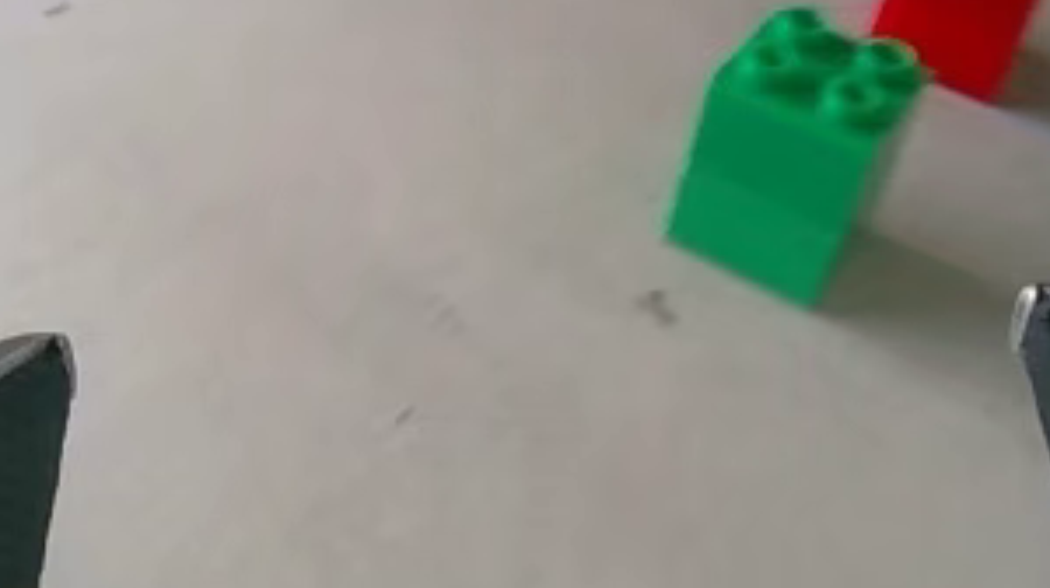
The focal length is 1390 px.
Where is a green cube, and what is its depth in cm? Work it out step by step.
Position in the image: (810, 106)
Edges: (737, 270), (838, 36)
Apparent span = sqrt((838 - 737)^2 + (270 - 36)^2) = 255 px
Physical span: about 4.5 cm
Distance from the camera = focal length * physical span / apparent span = 1390 * 4.5 / 255 = 24.5 cm
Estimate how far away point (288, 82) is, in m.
0.28
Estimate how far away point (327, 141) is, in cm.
26.3
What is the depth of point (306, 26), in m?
0.29
